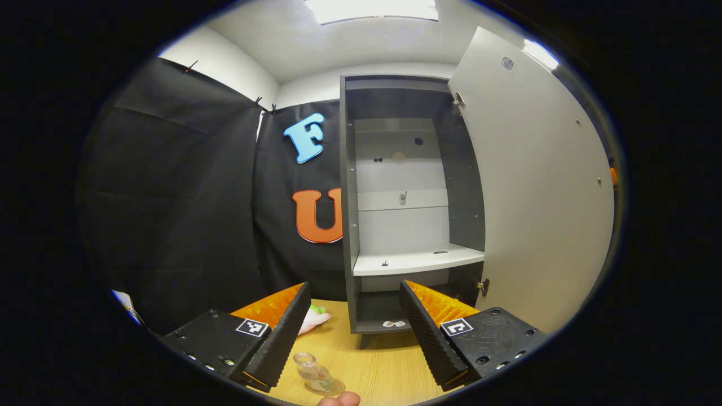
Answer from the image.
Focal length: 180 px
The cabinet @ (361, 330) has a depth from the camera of 0.357 meters.
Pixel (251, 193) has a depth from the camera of 0.859 meters.
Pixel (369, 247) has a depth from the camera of 0.639 meters.
